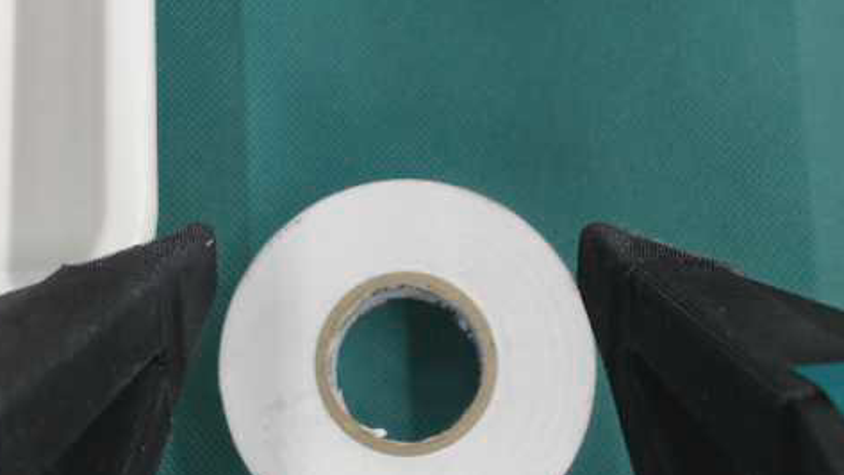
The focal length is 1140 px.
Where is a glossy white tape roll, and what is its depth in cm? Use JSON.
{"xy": [379, 241], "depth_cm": 23.3}
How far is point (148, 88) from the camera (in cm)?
21.9
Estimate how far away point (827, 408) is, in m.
0.094
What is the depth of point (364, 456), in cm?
22.3
